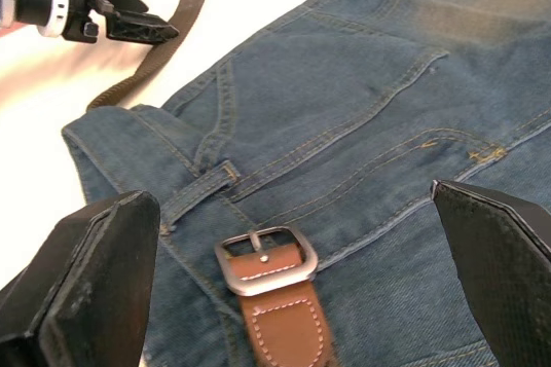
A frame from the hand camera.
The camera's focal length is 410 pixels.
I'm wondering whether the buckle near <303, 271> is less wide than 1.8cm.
nope
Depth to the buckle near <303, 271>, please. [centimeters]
18.9cm
